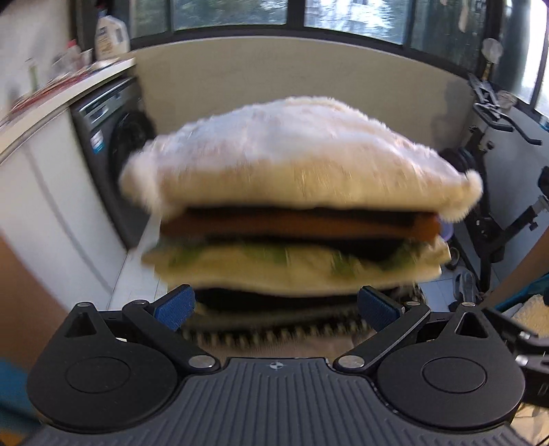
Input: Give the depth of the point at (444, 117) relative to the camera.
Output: That's 144.1 cm.
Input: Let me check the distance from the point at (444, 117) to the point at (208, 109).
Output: About 162.3 cm.
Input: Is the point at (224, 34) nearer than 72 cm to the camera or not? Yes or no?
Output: no
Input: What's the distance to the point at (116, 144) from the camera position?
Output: The depth is 99.2 cm.
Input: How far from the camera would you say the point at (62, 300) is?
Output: About 69.5 cm from the camera.
